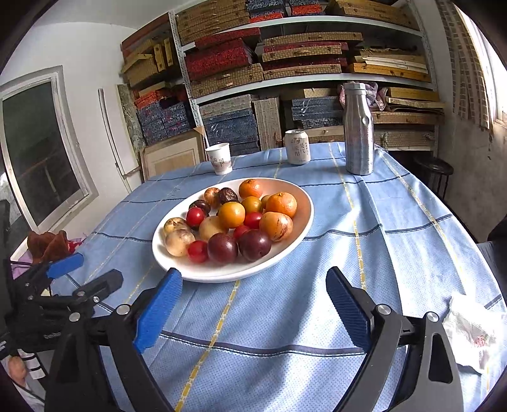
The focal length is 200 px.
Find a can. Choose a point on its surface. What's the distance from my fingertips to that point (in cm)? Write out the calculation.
Where the fingertips would meet: pixel (256, 269), depth ≈ 12.9 cm
Can: pixel (296, 142), depth ≈ 46.8 cm
Forward = object depth − fingertip depth = 46.8 − 12.9 = 33.9 cm
Right of the fingertips ≈ 10.6 cm
Down from the fingertips ≈ -22.5 cm
Total distance = √(forward² + right² + down²) = √(33.9² + 10.6² + (-22.5)²) = 42.0 cm
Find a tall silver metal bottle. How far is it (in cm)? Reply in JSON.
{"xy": [358, 120], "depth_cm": 33.6}
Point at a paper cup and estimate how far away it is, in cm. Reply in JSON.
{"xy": [219, 153], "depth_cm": 52.9}
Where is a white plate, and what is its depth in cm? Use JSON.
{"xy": [303, 221], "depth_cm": 25.6}
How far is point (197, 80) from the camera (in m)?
1.098
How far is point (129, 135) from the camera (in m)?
1.349
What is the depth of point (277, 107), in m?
1.215
